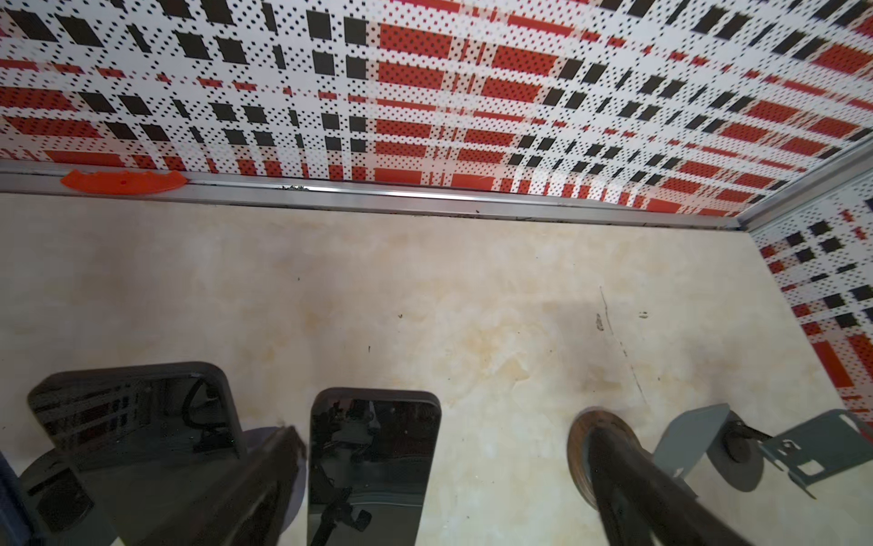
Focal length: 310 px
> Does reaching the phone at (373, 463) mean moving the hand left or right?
left
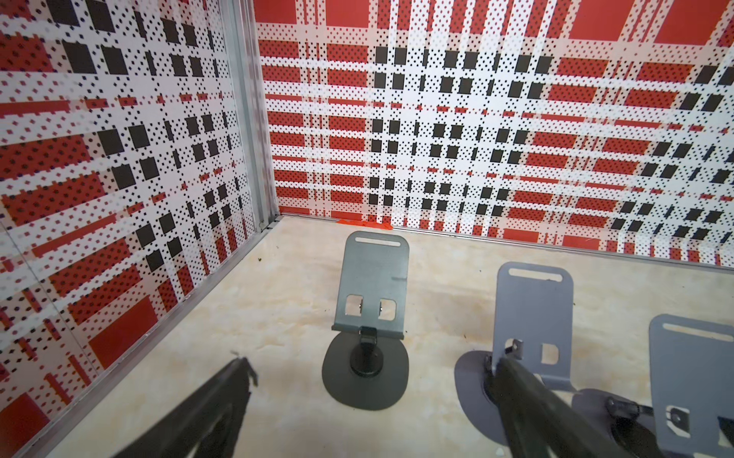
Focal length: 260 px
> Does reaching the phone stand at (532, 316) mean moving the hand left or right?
right
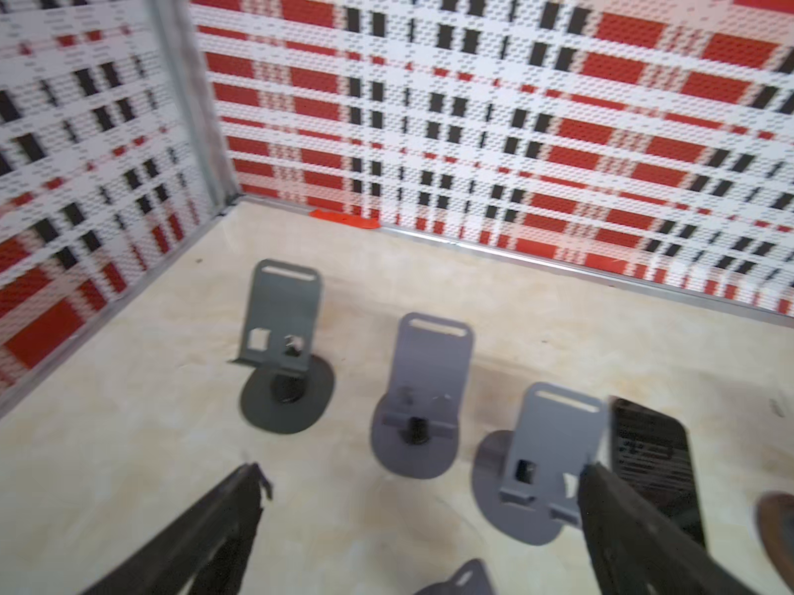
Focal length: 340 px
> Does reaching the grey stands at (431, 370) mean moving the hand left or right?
right
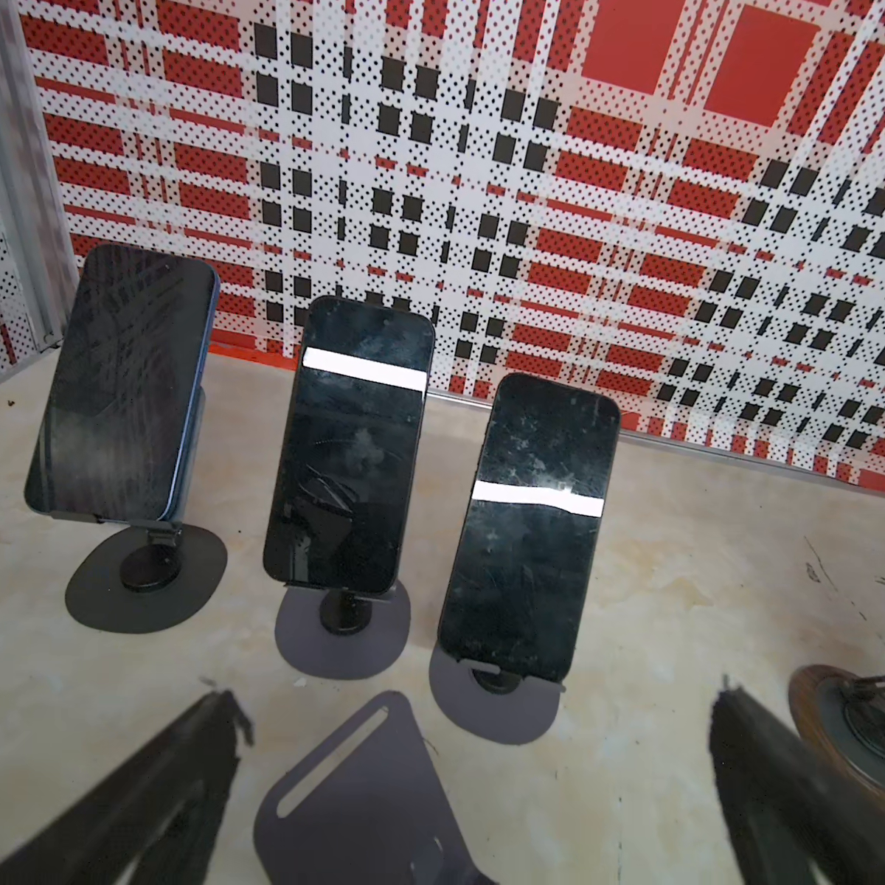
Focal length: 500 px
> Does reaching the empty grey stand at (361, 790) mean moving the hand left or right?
left
